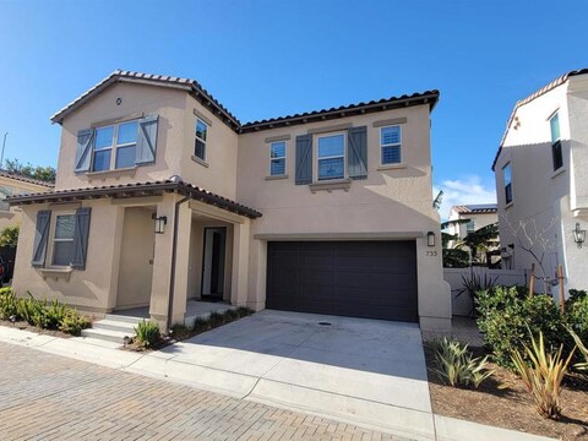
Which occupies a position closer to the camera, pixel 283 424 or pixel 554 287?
pixel 283 424

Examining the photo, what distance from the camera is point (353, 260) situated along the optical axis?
37.9ft

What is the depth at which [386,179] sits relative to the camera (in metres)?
11.1

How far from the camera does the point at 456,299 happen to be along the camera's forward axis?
12.8m

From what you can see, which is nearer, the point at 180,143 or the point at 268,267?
the point at 180,143

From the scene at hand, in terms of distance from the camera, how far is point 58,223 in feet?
33.7

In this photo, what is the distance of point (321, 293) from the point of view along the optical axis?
38.5 ft

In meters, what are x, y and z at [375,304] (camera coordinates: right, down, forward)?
(2.60, 2.73, 11.19)

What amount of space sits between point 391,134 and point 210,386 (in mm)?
9294

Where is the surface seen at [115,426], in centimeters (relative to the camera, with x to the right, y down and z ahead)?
(-226, 261, 401)

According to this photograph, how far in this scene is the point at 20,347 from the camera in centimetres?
707

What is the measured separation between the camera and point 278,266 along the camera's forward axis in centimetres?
1236

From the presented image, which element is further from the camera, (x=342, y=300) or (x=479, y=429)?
(x=342, y=300)

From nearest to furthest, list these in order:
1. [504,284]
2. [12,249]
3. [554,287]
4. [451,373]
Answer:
[451,373]
[554,287]
[504,284]
[12,249]

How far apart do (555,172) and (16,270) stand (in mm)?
16887

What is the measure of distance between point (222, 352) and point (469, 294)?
30.9ft

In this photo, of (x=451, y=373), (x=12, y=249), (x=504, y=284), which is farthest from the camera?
(x=12, y=249)

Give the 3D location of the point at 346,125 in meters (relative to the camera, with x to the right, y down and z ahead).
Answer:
(1.74, -3.27, 11.70)

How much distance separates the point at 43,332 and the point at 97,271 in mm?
1990

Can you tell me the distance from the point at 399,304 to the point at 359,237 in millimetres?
2455

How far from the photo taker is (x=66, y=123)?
11.7 meters

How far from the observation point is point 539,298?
7082mm

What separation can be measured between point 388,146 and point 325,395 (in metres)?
8.23
